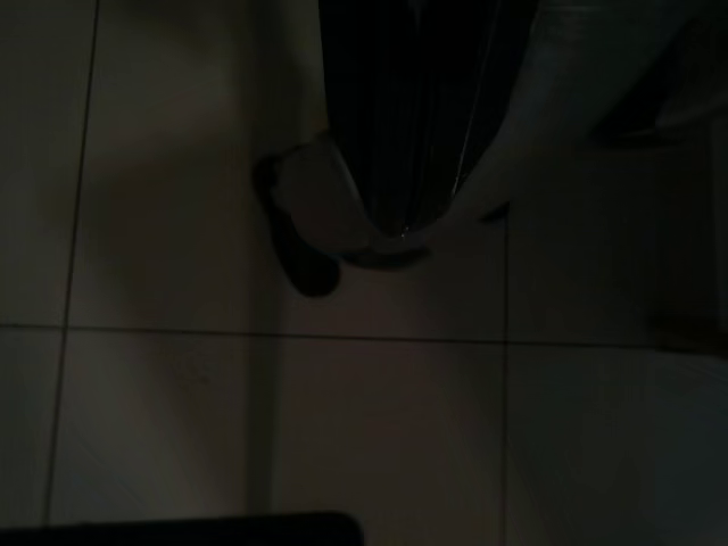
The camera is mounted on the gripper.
Q1. What depth does the camera see the surface at (x=246, y=332) at? Give it in inches. Reply in plain English.
A1. The distance between the camera and the surface at (x=246, y=332) comes out to 23 inches.

Q2. What depth does the camera see the surface at (x=189, y=354) at? Give it in inches. Reply in plain English.
A2. The distance between the camera and the surface at (x=189, y=354) comes out to 22 inches.

Q3. What depth does the camera see the surface at (x=283, y=341) at? Give it in inches. Reply in plain English.
A3. The distance between the camera and the surface at (x=283, y=341) comes out to 23 inches.

Q4. What depth does the camera see the surface at (x=276, y=261) at? Give it in inches. Reply in plain English.
A4. The distance between the camera and the surface at (x=276, y=261) comes out to 23 inches.

Q5. What depth does the camera see the surface at (x=292, y=350) at? Give it in inches. Reply in plain English.
A5. The distance between the camera and the surface at (x=292, y=350) comes out to 23 inches.

